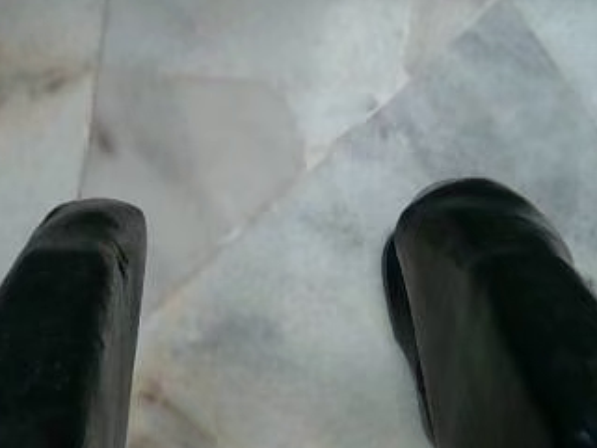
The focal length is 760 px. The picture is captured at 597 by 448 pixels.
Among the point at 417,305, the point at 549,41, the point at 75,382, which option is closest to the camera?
the point at 75,382

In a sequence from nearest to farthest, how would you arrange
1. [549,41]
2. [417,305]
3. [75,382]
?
[75,382]
[417,305]
[549,41]

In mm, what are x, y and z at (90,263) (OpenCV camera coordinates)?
(-21, 4, 74)

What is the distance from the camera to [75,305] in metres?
0.07

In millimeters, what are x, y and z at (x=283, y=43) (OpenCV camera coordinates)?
(-13, -151, 625)

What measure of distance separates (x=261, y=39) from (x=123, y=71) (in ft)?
0.40

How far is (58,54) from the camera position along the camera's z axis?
0.65 meters

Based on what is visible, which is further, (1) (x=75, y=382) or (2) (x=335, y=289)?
(2) (x=335, y=289)

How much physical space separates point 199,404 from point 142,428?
0.06m

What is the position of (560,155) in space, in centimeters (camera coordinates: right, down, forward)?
(20.3, -5.5, 61.2)

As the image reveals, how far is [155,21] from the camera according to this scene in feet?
2.08

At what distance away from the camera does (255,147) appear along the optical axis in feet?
2.07

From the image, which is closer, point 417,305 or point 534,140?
point 417,305

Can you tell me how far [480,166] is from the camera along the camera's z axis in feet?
2.02

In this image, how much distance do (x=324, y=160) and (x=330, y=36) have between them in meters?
0.10

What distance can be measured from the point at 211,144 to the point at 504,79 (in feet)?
0.80

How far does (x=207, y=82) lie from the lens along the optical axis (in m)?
0.63

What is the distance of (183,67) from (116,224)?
57.2 centimetres

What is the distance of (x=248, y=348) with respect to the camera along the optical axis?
2.104 feet

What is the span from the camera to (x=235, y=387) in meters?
0.64

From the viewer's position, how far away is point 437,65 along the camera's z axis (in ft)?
2.02

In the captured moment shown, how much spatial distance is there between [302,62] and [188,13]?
10.6cm

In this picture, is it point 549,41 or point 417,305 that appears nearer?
point 417,305
